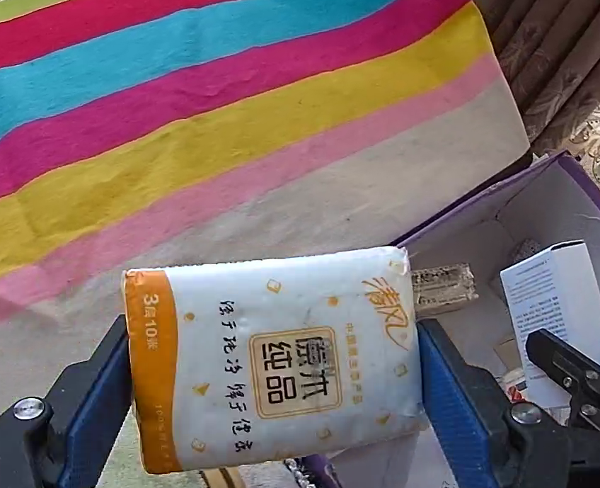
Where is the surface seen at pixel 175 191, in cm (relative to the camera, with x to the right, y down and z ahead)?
(-6.7, -2.8, 22.6)

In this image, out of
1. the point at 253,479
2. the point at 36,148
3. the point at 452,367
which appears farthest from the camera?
the point at 36,148

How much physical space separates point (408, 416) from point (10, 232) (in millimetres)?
206

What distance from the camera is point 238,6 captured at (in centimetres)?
31.4

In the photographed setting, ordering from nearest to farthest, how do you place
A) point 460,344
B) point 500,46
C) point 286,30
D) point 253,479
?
point 253,479
point 286,30
point 460,344
point 500,46

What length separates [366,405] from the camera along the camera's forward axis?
3.98 inches

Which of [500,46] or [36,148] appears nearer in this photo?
[36,148]

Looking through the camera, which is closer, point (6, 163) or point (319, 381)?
point (319, 381)

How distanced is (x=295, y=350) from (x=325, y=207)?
152 mm

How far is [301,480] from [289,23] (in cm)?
31.3

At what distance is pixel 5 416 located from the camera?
0.219 ft

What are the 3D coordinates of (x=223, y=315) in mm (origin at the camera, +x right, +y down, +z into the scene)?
(-17, 17, 99)

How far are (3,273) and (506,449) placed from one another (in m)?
0.220

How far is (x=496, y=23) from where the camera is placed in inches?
34.33

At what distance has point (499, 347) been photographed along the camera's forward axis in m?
0.341

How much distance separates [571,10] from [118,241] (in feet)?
3.020

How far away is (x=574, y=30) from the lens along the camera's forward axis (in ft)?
2.256

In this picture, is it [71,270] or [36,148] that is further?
[36,148]

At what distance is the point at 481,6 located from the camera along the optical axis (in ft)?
2.705

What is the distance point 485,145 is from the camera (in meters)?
0.302

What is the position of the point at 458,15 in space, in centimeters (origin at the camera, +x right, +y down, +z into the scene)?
(13.9, -19.0, 31.8)

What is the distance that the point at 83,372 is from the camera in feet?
0.279

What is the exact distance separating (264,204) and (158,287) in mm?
143
